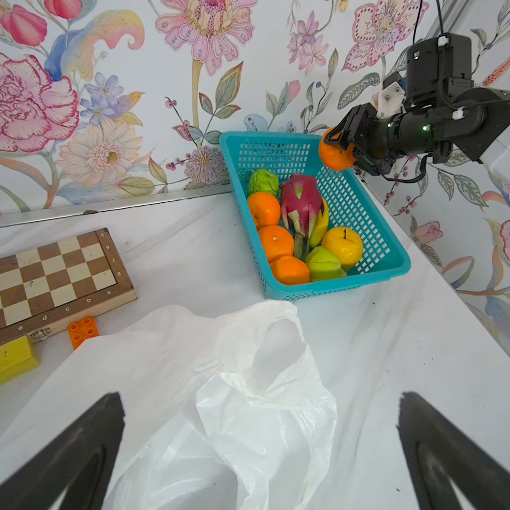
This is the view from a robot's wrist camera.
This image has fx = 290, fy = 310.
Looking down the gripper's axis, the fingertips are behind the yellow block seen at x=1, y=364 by 17.9 centimeters.
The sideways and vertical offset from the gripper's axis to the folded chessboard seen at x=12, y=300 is 31.8 centimeters left and 13.4 centimeters down.
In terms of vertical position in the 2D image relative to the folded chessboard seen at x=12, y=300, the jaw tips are further down.
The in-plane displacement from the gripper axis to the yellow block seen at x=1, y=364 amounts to 29.5 centimeters left and 17.1 centimeters down.
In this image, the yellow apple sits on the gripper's right.
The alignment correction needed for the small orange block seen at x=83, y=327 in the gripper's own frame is 23.8 centimeters left and 17.7 centimeters down.
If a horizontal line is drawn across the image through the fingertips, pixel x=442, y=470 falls below it.
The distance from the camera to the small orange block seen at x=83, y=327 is 38.9 centimeters.
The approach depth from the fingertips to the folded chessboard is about 24.4 centimeters.
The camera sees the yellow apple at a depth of 51.5 centimeters.
